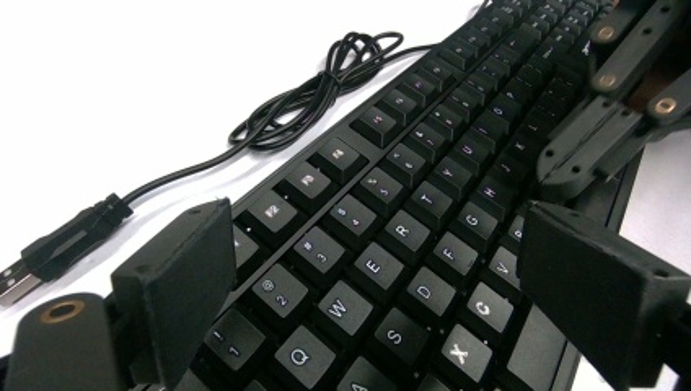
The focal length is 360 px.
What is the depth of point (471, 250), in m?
0.13
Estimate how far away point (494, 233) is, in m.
0.14
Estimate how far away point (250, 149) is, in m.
0.17
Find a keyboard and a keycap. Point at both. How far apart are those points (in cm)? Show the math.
Keyboard: pixel (377, 305), depth ≈ 11.8 cm
Keycap: pixel (377, 272), depth ≈ 12.1 cm
Difference in the image plane ≈ 1.0 cm
Depth difference = 12.1 - 11.8 = 0.3 cm
Total distance = √(difference in the image plane² + depth difference²) = √(1.0² + 0.3²) = 1.0 cm
